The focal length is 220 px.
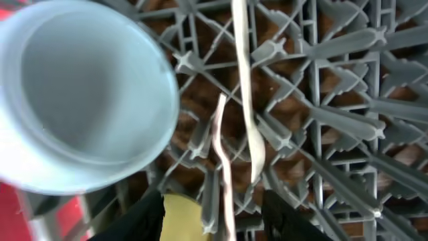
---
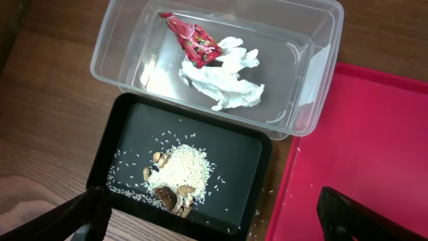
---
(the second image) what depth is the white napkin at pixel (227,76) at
~34.4 cm

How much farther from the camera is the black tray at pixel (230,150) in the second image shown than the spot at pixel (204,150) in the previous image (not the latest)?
23.5 cm

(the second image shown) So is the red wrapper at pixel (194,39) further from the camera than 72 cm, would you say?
no

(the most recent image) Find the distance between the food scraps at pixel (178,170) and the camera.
~37.3 cm

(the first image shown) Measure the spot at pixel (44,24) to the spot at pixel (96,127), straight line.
~5.3 cm

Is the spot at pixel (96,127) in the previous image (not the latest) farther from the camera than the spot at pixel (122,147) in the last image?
no

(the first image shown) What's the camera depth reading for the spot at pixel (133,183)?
~23.4 cm

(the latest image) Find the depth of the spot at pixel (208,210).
~36.5 cm

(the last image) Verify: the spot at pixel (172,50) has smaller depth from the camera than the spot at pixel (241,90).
no

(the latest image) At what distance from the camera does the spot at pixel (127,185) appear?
~38.3 cm

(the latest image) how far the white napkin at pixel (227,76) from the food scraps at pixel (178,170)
~17.8 cm

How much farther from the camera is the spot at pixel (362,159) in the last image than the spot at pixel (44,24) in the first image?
25.0 cm

